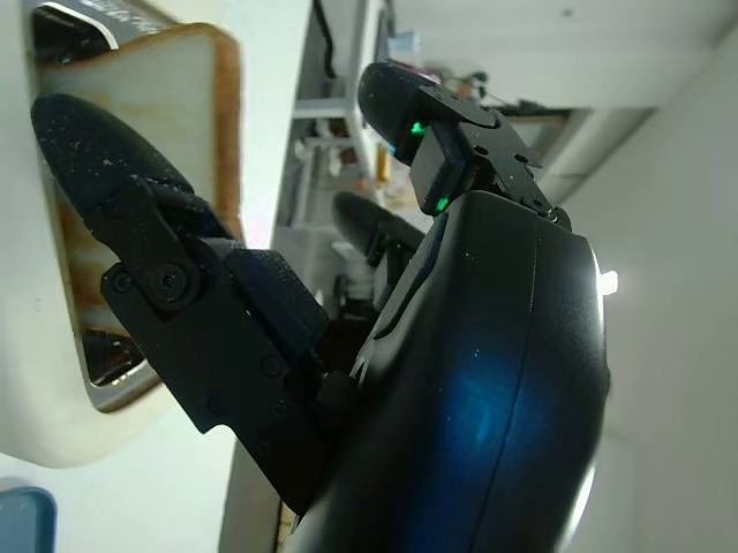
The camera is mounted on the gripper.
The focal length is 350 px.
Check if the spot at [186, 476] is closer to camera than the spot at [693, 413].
Yes

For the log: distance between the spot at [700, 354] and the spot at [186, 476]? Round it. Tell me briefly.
Straight line: 11 feet.

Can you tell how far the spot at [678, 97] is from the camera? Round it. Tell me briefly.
It's about 9 feet away.

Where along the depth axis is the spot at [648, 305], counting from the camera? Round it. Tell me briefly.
It's roughly 10 feet from the lens.

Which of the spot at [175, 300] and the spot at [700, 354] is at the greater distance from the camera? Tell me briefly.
The spot at [700, 354] is the farther one.

